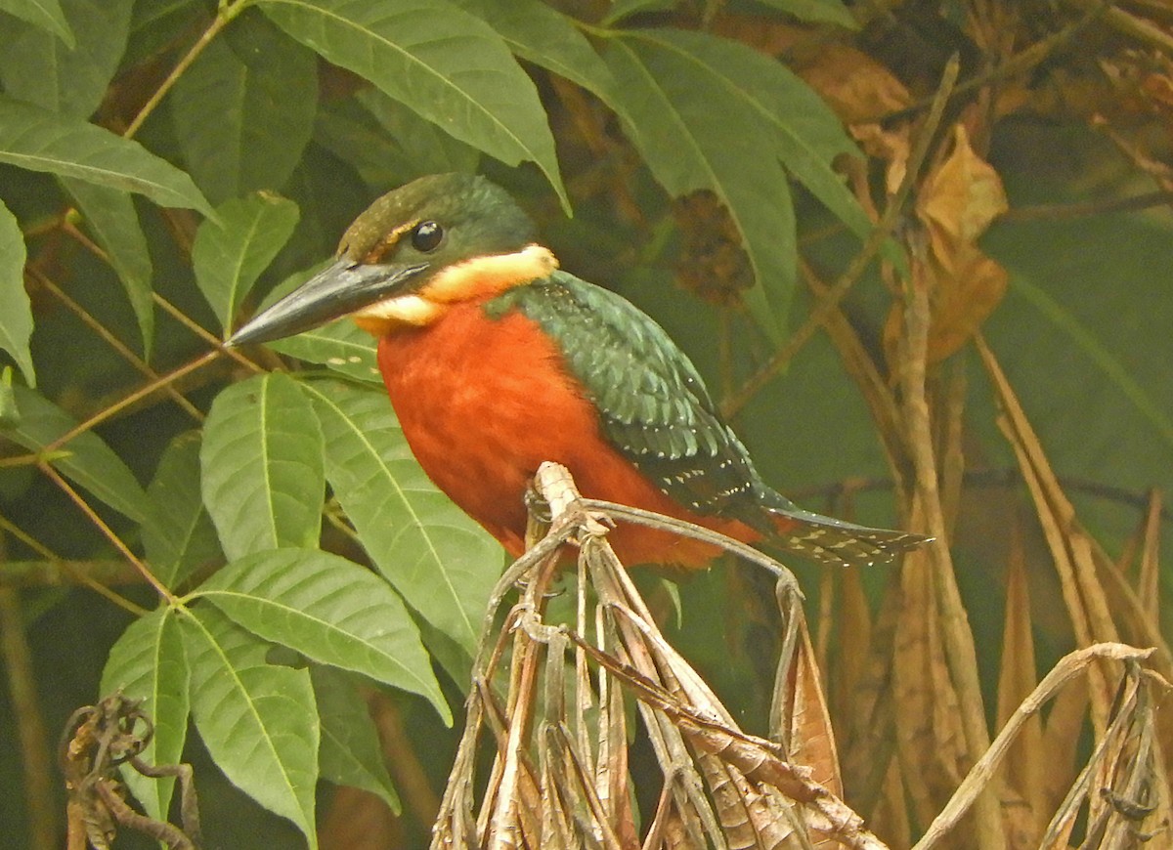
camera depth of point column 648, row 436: 55.4 centimetres
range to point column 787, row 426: 69.5 centimetres
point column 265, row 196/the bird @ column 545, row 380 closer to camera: the bird @ column 545, row 380
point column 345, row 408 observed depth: 60.4 centimetres
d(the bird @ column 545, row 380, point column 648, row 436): 3.4 centimetres
